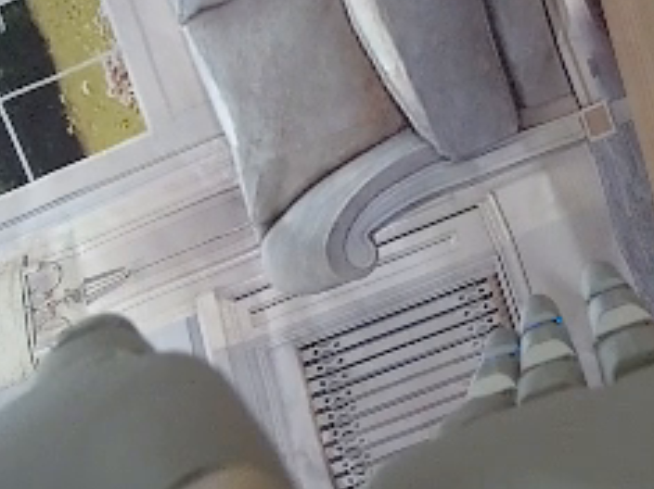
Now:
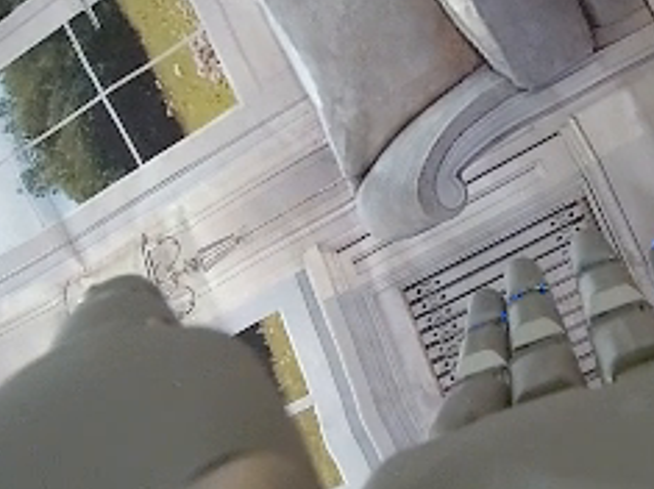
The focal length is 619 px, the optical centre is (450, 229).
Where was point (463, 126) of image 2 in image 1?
[381, 186]
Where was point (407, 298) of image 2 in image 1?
[302, 358]
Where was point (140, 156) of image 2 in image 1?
[32, 172]
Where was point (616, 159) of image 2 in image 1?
[530, 240]
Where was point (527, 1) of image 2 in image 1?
[457, 72]
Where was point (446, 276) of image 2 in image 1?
[346, 339]
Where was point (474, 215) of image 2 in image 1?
[382, 278]
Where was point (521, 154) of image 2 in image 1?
[437, 222]
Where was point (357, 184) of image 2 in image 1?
[264, 232]
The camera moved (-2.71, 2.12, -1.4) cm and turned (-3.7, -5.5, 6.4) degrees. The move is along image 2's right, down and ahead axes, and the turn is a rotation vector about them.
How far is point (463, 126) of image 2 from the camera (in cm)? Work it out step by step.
In image 1: (381, 186)
Lens distortion: small, but non-square pixels can throw off triangulation
Estimated depth ≈ 57.2 cm
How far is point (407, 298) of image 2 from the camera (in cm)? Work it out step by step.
In image 1: (302, 358)
Lens distortion: small, but non-square pixels can throw off triangulation
Estimated depth ≈ 57.5 cm
